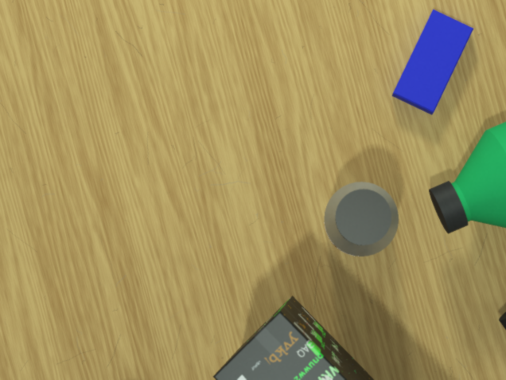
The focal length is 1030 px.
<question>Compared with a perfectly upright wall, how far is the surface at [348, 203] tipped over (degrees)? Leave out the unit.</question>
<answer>90</answer>
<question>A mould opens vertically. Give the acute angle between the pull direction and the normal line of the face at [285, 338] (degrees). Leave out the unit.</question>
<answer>0</answer>
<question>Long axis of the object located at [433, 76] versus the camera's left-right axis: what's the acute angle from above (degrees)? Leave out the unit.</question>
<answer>64</answer>
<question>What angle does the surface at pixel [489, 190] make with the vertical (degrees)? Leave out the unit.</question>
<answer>55</answer>
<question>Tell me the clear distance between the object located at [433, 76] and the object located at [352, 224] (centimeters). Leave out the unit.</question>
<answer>6</answer>
